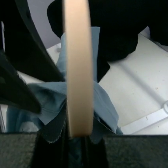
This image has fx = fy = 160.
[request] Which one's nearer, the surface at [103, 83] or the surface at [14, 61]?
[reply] The surface at [14, 61].
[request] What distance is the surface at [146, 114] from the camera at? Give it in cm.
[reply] 50.4 cm.
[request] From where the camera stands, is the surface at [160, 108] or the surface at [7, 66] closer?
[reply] The surface at [7, 66].
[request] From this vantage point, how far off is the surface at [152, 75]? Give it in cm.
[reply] 59.2 cm.
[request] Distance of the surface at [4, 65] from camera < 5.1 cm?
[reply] No.
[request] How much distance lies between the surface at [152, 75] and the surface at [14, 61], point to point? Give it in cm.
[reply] 53.9 cm.
